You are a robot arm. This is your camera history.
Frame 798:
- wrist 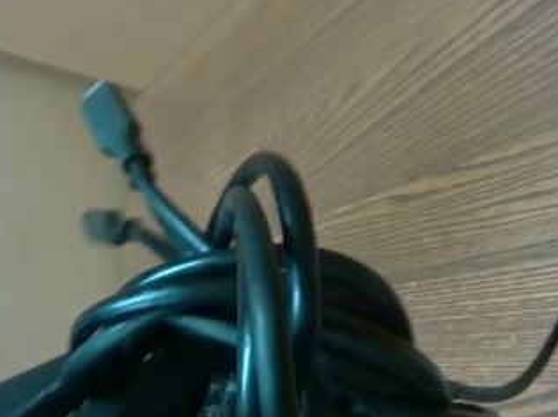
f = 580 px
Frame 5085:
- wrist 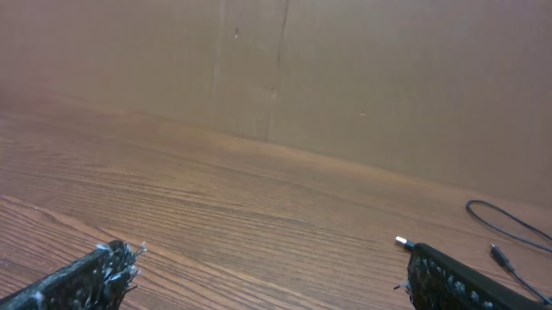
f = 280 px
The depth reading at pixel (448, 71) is 51.1 centimetres.
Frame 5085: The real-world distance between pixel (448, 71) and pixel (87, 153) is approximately 67.1 centimetres.
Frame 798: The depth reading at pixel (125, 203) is 108.5 centimetres.
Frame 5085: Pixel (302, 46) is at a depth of 56.3 centimetres.
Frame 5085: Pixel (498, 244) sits 41.5 centimetres from the camera.
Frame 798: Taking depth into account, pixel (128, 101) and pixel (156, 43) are 21.2 centimetres apart.
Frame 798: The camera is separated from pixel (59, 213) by 101.6 centimetres.
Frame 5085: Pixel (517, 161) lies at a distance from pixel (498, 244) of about 21.5 centimetres.
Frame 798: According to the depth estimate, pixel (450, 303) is 42.8 centimetres from the camera.
